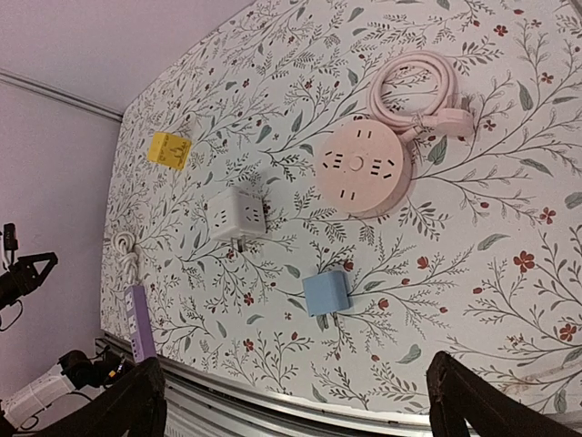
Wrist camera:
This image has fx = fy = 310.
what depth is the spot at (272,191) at about 41.2 cm
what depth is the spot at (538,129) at about 22.0 cm
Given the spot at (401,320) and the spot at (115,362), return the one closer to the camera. the spot at (401,320)
